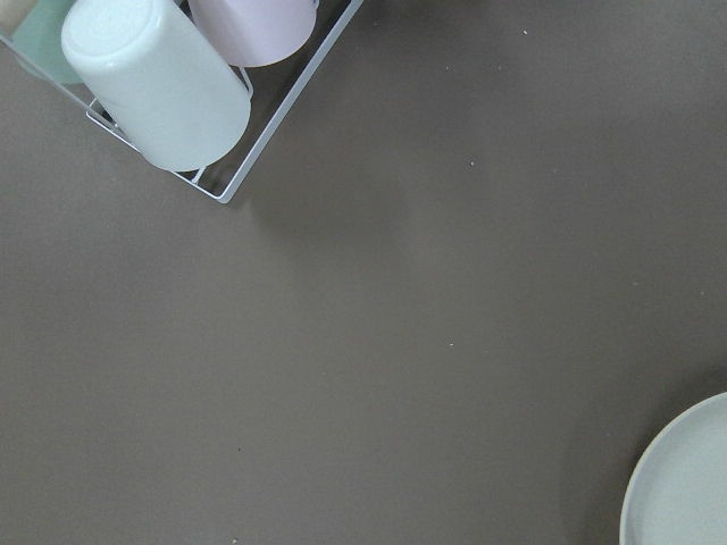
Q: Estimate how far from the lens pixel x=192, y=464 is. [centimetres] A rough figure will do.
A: 38 cm
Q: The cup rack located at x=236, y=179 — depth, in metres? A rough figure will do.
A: 0.40 m
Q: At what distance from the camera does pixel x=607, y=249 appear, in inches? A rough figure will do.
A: 15 in
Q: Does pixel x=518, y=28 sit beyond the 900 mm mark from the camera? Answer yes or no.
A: no
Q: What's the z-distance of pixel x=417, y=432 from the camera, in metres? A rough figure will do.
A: 0.37 m
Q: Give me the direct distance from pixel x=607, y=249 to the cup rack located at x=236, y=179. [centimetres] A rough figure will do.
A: 27 cm
